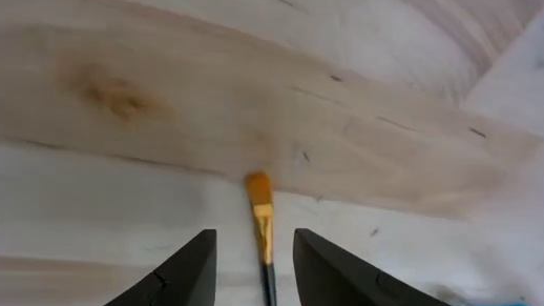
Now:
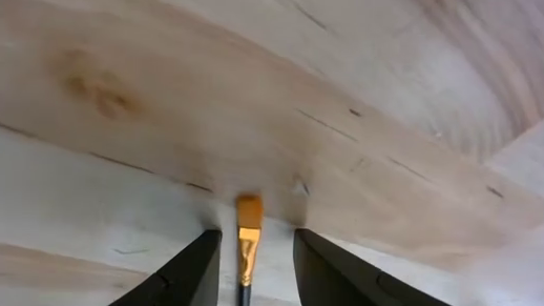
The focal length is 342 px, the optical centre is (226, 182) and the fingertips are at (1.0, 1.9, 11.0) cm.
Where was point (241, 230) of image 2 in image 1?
[255, 207]
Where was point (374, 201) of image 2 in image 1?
[371, 159]
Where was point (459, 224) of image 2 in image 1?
[453, 170]
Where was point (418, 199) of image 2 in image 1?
[410, 151]
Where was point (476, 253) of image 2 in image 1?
[475, 198]
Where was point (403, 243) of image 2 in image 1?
[406, 196]
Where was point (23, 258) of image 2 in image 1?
[62, 270]
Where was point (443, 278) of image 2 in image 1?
[448, 227]
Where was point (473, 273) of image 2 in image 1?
[475, 218]
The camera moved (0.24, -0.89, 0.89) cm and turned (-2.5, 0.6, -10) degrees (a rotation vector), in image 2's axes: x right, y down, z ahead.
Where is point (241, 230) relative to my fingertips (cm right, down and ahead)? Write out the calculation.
Same point in image 1: (255, 207)
Lens distortion: small
With the camera's turn undone = (255, 207) rotated by (2.5, -0.6, 10) degrees = (248, 196)
Shift in y = 196 - 230 = -34 px
Pixels from centre = 196 - 182 = 14 px
Depth = (focal length × move down - pixels from centre × move ahead) / shift = (342 × (-0.89) - 14 × 0.89) / (-34) = (-304.38 - 12.46) / (-34) = -316.84 / (-34) = 9.3 cm
Right of the camera = (x - centre x) × depth / focal length = (241 - 226) × 9.3 / 342 = 0.4 cm
Down from the camera = (y - centre y) × depth / focal length = (230 - 182) × 9.3 / 342 = 1.3 cm
Offset = (right, down, depth) - fingertips = (0.4, 1.3, 9.3) - (1.0, 1.9, 11.0) = (-0.6, -0.6, -1.7) cm
Would closing now pinch that exact spot? maybe
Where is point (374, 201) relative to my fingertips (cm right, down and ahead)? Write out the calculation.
Same point in image 1: (371, 159)
Lens distortion: small
With the camera's turn undone = (371, 159) rotated by (2.5, -0.6, 10) degrees = (370, 169)
Shift in y = 169 - 201 = -32 px
Pixels from centre = 169 - 182 = -13 px
Depth = (focal length × move down - pixels from centre × move ahead) / shift = (342 × (-0.89) - (-13) × 0.89) / (-32) = (-304.38 - (-11.57)) / (-32) = -292.81 / (-32) = 9.2 cm
Right of the camera = (x - centre x) × depth / focal length = (374 - 226) × 9.2 / 342 = 4.0 cm
Down from the camera = (y - centre y) × depth / focal length = (201 - 182) × 9.2 / 342 = 0.5 cm
Offset = (right, down, depth) - fingertips = (4.0, 0.5, 9.2) - (1.0, 1.9, 11.0) = (3.0, -1.4, -1.8) cm
Would closing now pinch that exact spot? no
